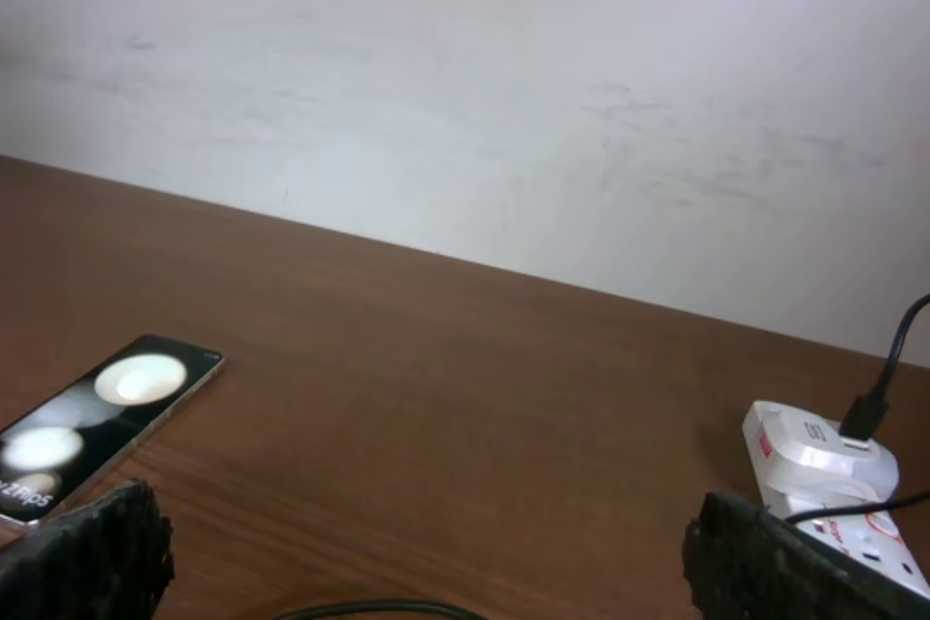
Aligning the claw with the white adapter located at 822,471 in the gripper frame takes 22.0 centimeters to the right and 14.3 centimeters down.
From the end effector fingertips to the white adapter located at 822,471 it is 31.6 centimeters.
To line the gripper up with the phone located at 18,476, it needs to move 22.2 centimeters to the left.
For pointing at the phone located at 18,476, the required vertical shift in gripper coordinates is down.
